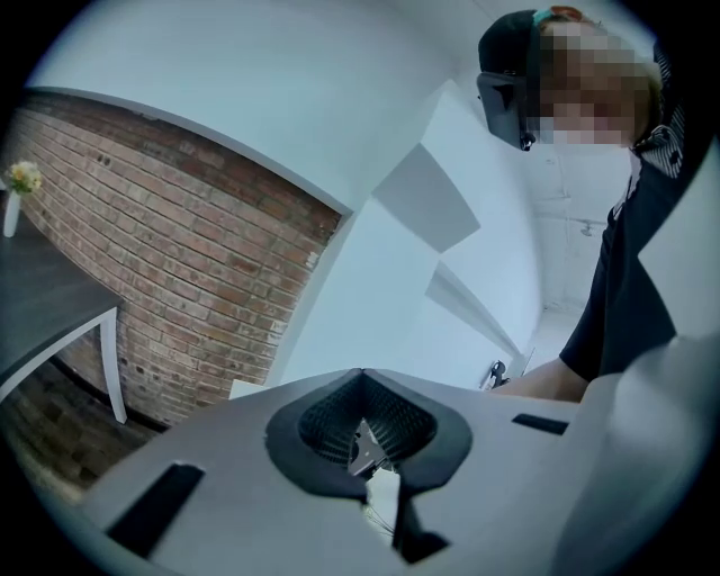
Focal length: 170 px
the spot at <493, 209> or the spot at <491, 334> in front	The spot at <493, 209>
distance camera to the spot at <437, 223>	0.571 meters
viewer distance to the spot at <464, 311>	1.249 meters
the spot at <296, 273> depth	0.640 meters
extra camera distance the spot at <440, 349> compared to the spot at <270, 155>	0.808 meters
